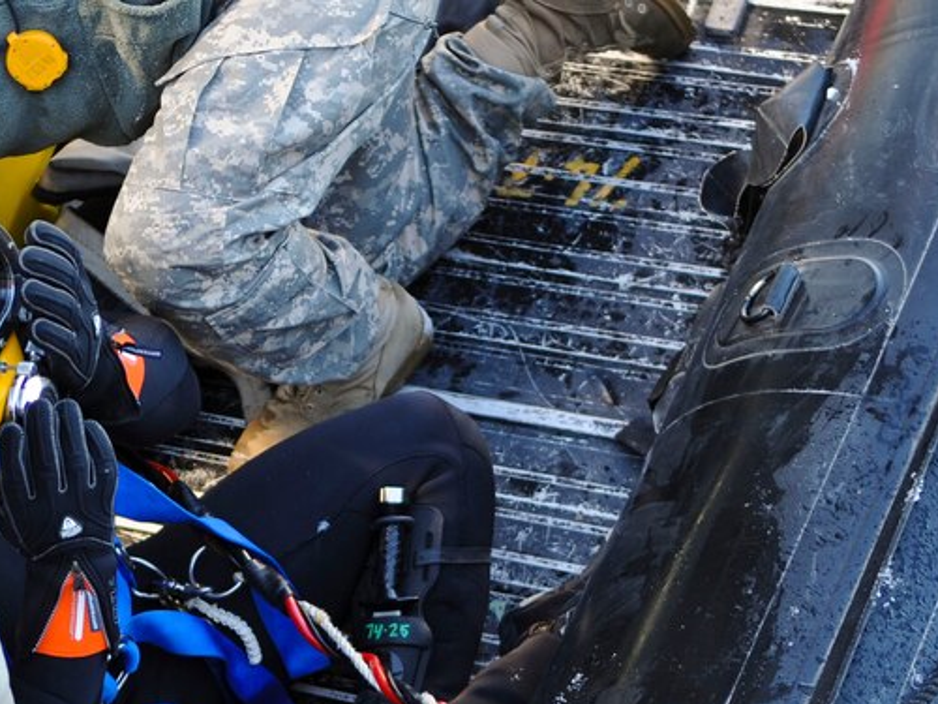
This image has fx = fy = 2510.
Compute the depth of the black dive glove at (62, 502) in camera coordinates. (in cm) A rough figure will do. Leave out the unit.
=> 253
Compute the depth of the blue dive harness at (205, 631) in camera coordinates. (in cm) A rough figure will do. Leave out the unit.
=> 286
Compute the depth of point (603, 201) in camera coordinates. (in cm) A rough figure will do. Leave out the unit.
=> 355
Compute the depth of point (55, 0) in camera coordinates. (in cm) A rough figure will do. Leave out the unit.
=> 316
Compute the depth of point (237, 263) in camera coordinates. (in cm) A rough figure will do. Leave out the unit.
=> 312
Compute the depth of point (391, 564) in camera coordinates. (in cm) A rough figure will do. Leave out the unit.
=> 296
